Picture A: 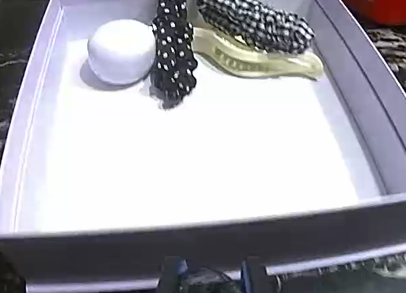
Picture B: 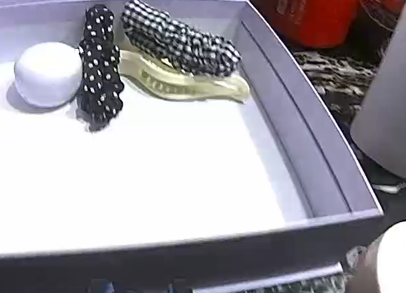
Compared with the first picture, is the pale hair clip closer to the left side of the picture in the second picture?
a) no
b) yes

b) yes

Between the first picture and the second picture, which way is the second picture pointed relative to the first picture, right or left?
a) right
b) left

a) right

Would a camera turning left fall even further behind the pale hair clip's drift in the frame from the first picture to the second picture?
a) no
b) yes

a) no

